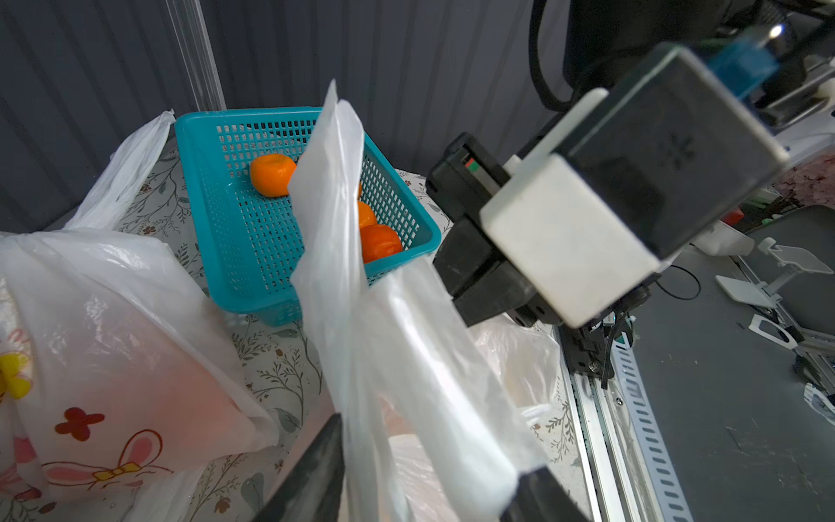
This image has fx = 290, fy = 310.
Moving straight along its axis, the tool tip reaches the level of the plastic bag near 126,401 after 7.9 cm.
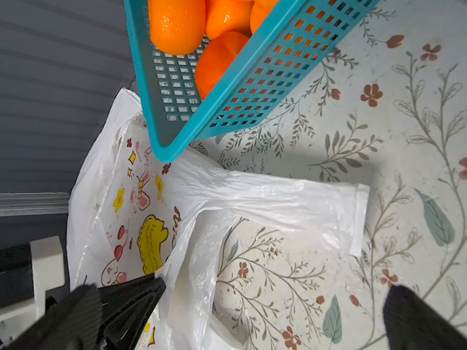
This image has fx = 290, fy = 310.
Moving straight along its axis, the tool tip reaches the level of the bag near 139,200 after 30.8 cm.
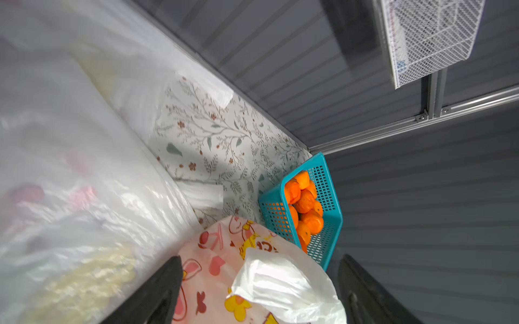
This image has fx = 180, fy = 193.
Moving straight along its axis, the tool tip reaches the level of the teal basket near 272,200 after 28.9 cm.
